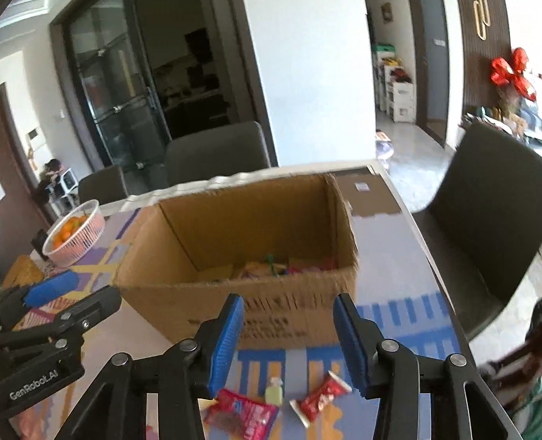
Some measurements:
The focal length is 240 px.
The camera depth at the spot at pixel 380,122 is 3028 millimeters.
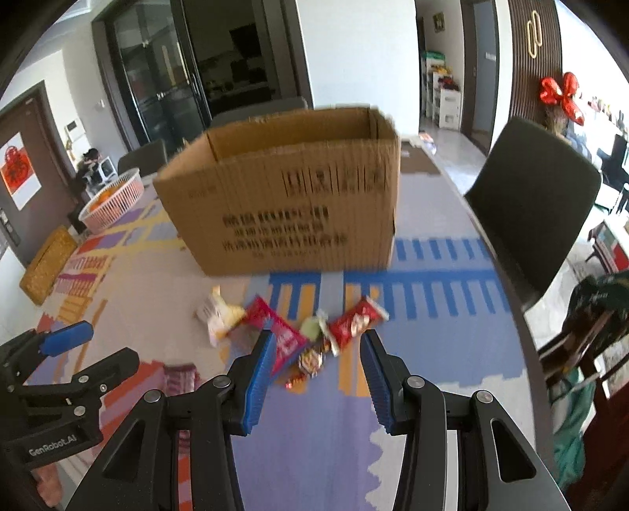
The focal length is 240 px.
The camera depth at the spot at pixel 312,399 is 190 millimeters.
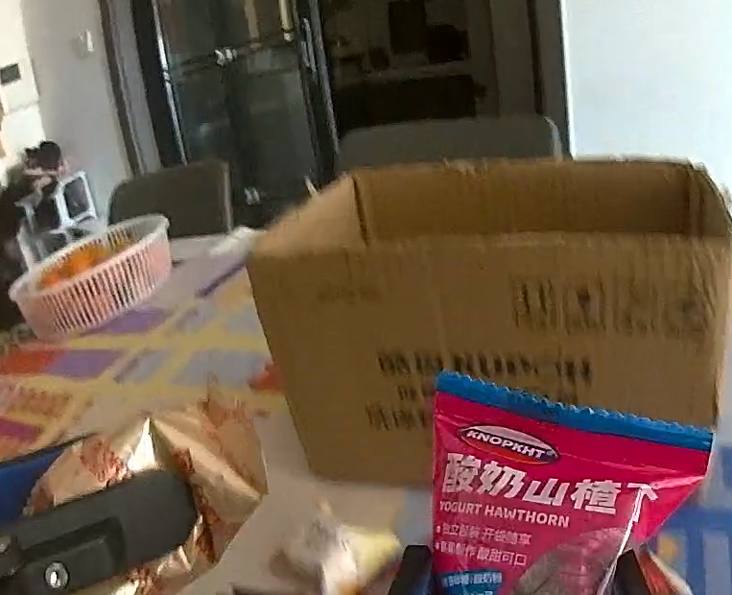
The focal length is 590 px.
The camera depth at the spot at pixel 631,168 is 334 millimeters.
